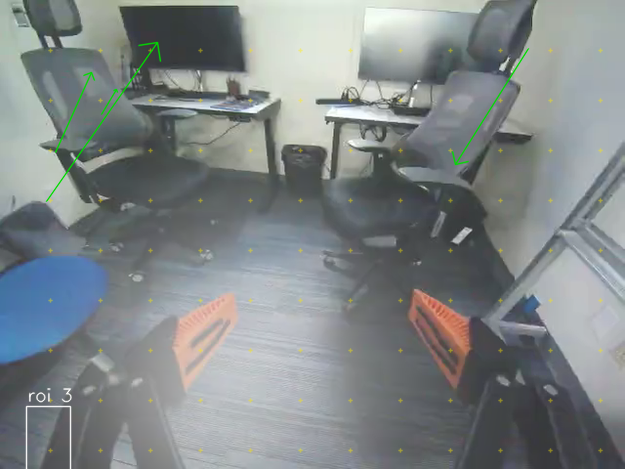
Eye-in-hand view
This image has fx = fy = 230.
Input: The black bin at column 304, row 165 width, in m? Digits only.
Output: 0.3
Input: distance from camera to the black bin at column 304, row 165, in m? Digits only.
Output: 1.9
